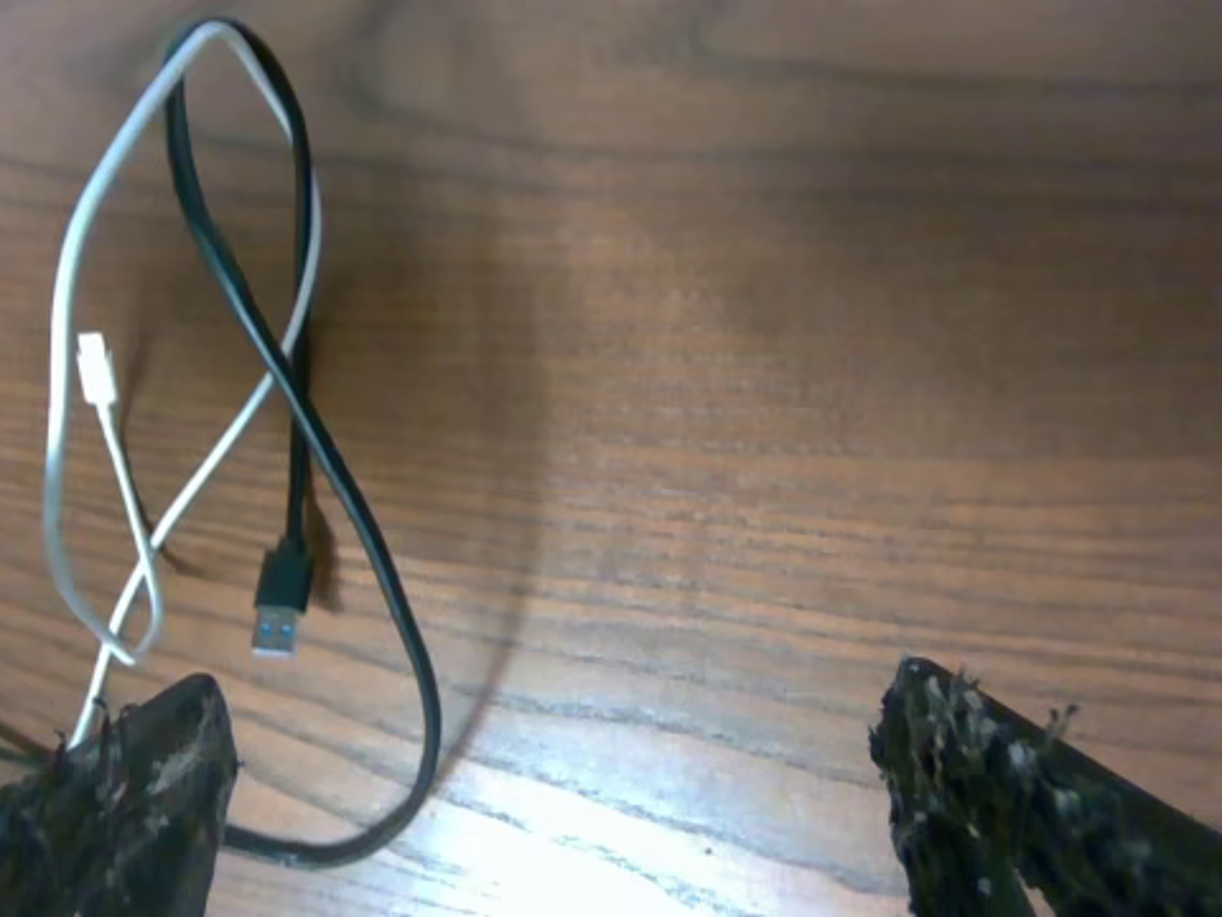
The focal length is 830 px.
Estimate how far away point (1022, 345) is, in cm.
20.4
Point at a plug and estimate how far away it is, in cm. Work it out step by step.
Pixel: (283, 569)
Opposite edges: (267, 653), (295, 545)
Size in the image = √((295 − 267)² + (653 − 545)²) = 112 px
Physical size ≈ 3.3 cm
Depth = focal length × physical size / size in the image = 830 × 3.3 / 112 = 24.5 cm
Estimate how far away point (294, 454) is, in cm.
25.9
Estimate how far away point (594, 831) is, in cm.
22.8
